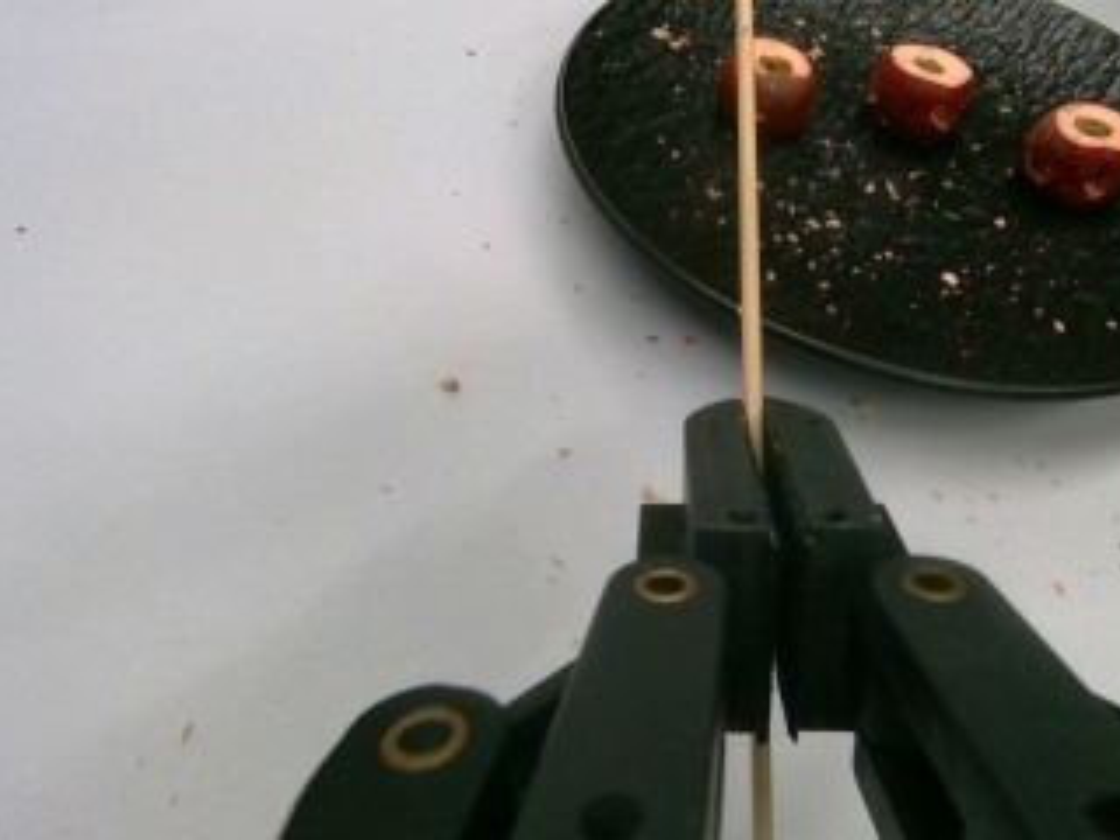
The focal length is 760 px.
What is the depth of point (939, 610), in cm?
6.2
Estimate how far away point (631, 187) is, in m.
0.19
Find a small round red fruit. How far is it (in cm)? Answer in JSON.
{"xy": [1083, 152], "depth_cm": 20.9}
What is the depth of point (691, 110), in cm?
22.9
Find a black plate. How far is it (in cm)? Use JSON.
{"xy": [974, 288], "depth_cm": 19.7}
